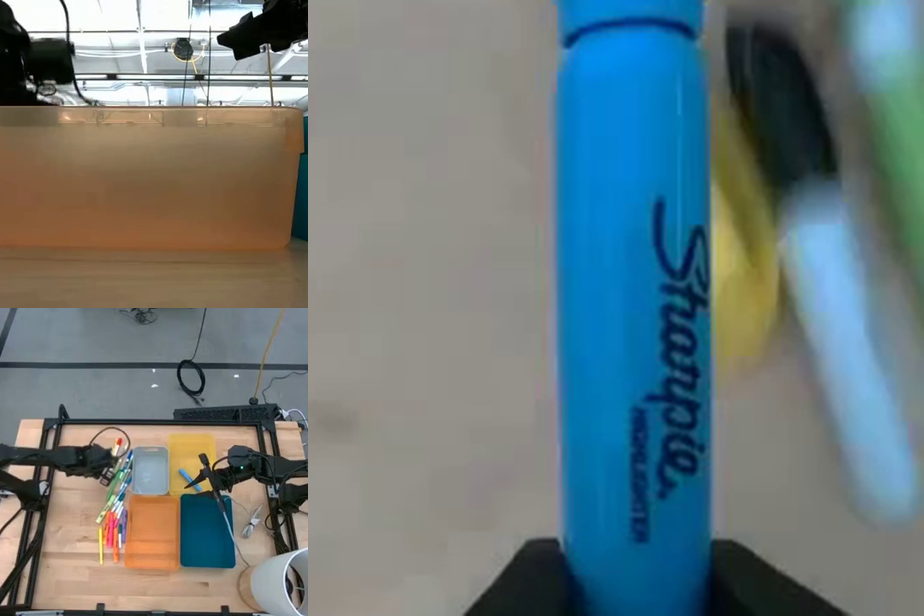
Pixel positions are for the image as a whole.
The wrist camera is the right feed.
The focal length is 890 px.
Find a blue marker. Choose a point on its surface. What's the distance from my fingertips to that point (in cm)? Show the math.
Where the fingertips would meet: pixel (624, 574), depth ≈ 11.0 cm
Blue marker: pixel (635, 330), depth ≈ 8.6 cm
Ahead = object depth − fingertip depth = 8.6 − 11.0 = -2.4 cm
Right of the fingertips ≈ -0.1 cm
Down from the fingertips ≈ -2.8 cm
Straight-line distance = √(ahead² + right² + down²) = √((-2.4)² + (-0.1)² + (-2.8)²) = 3.7 cm
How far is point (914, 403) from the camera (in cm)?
14.4
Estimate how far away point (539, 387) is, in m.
0.16
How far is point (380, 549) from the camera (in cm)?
16.0
